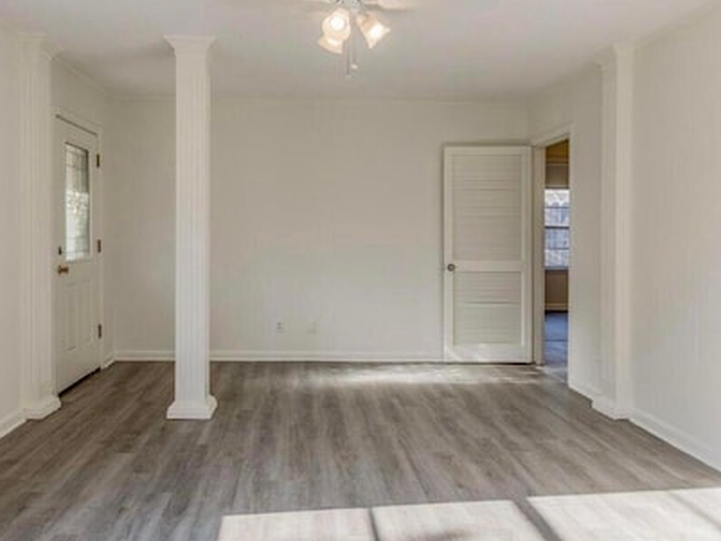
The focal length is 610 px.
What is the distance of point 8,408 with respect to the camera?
11.9 feet

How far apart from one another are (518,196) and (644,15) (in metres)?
2.40

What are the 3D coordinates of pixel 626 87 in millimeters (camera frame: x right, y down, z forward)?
(1753, -1220, 4080)

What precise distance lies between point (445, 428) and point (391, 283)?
2087 millimetres

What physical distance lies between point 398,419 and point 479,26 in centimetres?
253

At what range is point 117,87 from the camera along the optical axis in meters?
5.08

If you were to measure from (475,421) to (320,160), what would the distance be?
2.79 m

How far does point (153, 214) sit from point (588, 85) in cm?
386

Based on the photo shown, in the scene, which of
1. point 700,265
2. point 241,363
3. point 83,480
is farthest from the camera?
point 241,363

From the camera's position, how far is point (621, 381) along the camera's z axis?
423 centimetres

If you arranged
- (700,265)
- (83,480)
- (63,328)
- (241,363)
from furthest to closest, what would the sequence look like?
(241,363)
(63,328)
(700,265)
(83,480)

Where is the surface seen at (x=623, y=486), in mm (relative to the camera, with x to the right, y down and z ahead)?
(1260, 1035, 3109)

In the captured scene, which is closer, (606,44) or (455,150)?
(606,44)

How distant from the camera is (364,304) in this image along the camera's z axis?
5802 millimetres

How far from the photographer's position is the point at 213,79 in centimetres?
485

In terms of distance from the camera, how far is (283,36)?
374 centimetres

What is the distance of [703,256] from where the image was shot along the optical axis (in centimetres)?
345

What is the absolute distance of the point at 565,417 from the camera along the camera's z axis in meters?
4.22

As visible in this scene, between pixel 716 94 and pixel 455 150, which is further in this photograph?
pixel 455 150

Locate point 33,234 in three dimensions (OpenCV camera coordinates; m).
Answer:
(-2.12, -0.23, 3.79)

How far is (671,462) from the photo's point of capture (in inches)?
136

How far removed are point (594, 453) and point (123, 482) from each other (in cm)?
252
